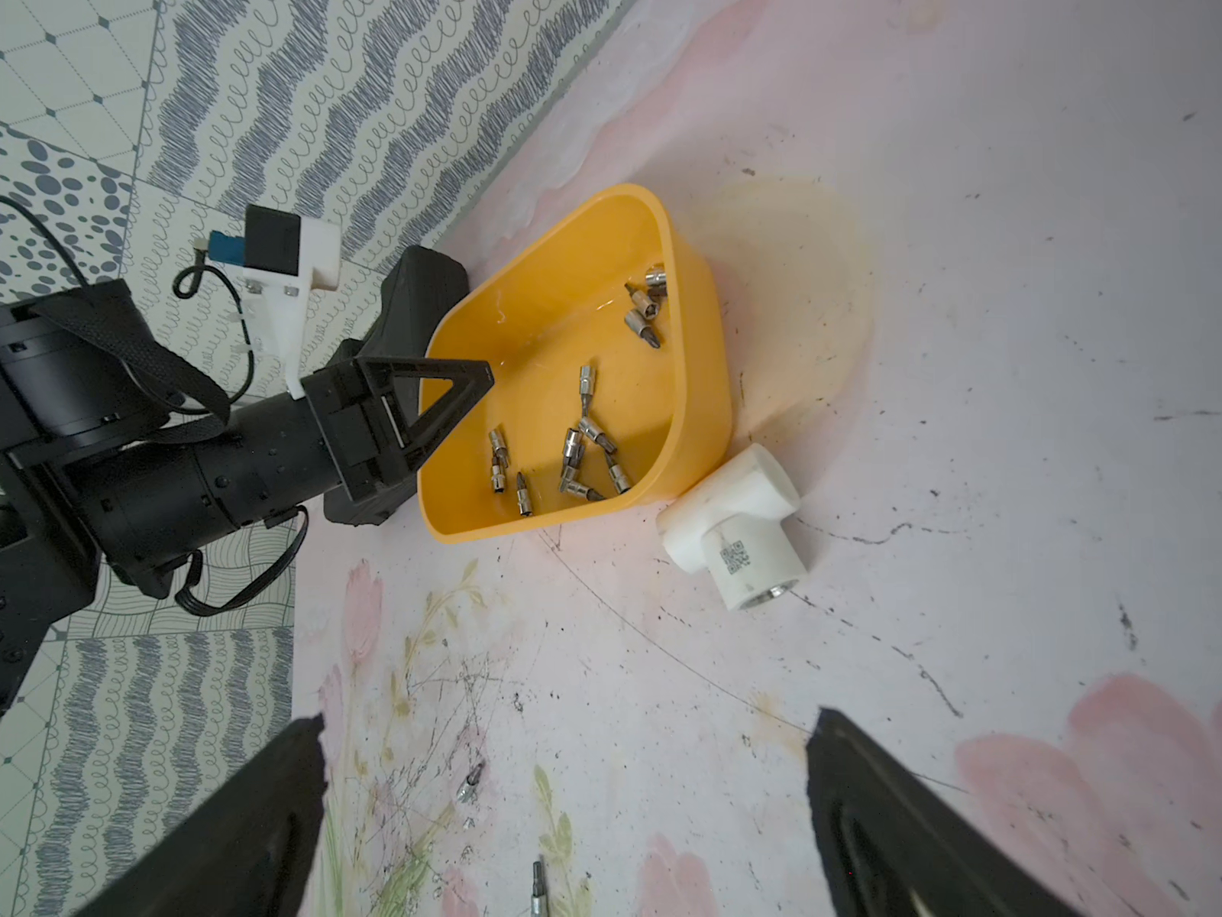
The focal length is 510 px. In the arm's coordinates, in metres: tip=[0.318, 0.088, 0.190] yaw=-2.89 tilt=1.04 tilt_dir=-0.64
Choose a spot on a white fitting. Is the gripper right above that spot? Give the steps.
White fitting: at (722, 529)
Spot straight below the gripper: (880, 667)
Offset right in the picture ~ -0.045 m
Offset up in the picture ~ 0.054 m
Picture right, in the arm's axes = (cos(yaw), sin(yaw)) = (cos(-2.89), sin(-2.89)) = (-0.969, -0.249)
Picture up, in the arm's axes = (-sin(yaw), cos(yaw)) = (0.249, -0.969)
Move = offset right * picture right + offset up * picture up = -0.045 * (-0.969, -0.249) + 0.054 * (0.249, -0.969) = (0.057, -0.041) m
Goal = tip + move = (0.318, 0.088) + (0.057, -0.041) = (0.375, 0.047) m
Length of the move = sqrt(0.057**2 + (-0.041)**2) = 0.070 m
Lined up (within 0.02 m)? 0.070 >= 0.02, so no
